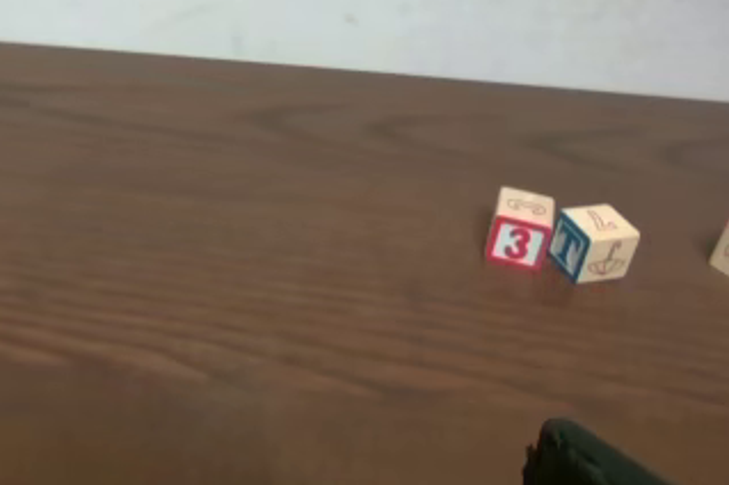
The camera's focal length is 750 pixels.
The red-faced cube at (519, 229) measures 2.9 cm across.
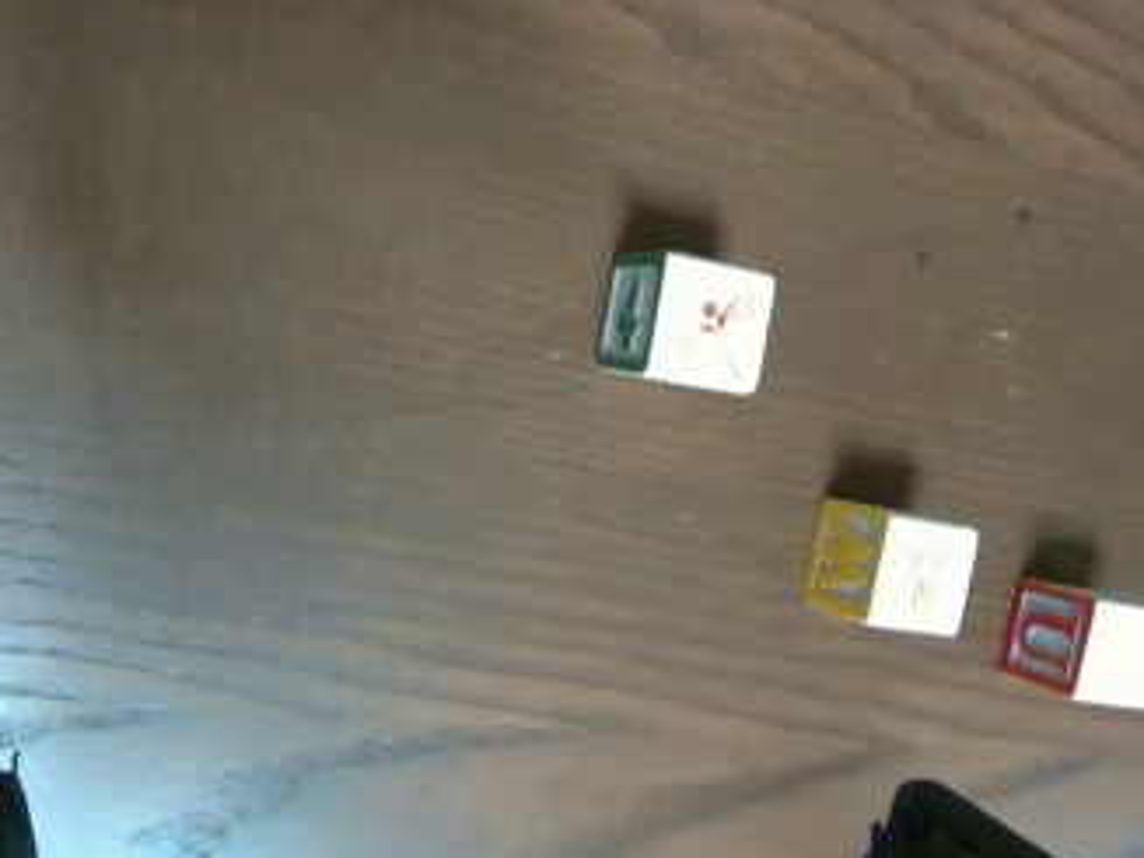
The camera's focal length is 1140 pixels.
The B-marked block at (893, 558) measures 4.0 cm across.
